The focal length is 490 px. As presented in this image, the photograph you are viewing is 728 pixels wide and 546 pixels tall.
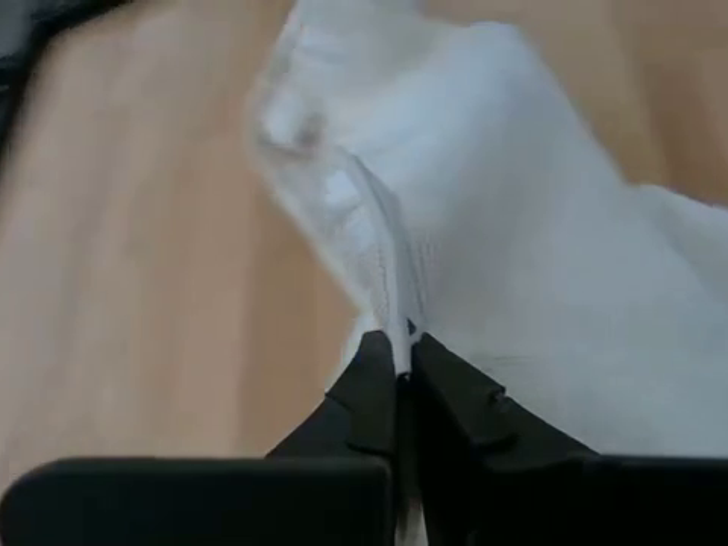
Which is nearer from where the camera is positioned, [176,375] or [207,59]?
[176,375]

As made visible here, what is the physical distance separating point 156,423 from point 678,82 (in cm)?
34.6

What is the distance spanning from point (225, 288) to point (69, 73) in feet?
1.205

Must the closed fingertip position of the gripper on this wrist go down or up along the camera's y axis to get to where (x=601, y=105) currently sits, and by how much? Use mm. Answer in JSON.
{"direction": "up", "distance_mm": 112}

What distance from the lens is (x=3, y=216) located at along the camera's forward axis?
0.439 m

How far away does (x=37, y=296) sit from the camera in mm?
375

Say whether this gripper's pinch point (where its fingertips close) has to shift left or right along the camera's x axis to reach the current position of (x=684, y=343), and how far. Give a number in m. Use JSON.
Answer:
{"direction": "right", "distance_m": 0.119}

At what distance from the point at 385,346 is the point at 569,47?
27.4 cm

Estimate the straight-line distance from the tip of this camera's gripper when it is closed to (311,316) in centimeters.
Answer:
17.4

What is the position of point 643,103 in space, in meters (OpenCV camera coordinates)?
(0.148, -0.090, 0.263)

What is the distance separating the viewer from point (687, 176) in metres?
0.239

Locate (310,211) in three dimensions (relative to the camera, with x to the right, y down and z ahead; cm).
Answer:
(-3.4, -3.8, 30.5)

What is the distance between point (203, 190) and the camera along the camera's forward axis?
0.356 meters

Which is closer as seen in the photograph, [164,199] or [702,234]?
[702,234]

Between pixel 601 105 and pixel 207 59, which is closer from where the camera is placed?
pixel 601 105

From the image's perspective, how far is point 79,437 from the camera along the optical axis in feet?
0.992

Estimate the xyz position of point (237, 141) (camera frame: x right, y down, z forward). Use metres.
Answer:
(-0.095, -0.098, 0.365)

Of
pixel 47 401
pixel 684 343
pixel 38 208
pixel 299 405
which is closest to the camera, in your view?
pixel 684 343

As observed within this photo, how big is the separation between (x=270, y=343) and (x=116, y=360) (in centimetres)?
11.8

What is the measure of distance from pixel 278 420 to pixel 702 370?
0.637 ft

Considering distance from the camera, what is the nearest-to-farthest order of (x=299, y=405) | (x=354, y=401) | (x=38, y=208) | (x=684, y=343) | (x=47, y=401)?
(x=354, y=401)
(x=684, y=343)
(x=299, y=405)
(x=47, y=401)
(x=38, y=208)

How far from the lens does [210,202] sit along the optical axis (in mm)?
349

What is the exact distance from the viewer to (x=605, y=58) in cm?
28.3

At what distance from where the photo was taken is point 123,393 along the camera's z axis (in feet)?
1.000

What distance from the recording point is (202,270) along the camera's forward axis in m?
0.325

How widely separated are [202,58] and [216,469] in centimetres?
46.1

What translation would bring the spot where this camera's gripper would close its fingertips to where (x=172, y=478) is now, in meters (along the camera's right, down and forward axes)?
(-0.021, -0.005, -0.075)
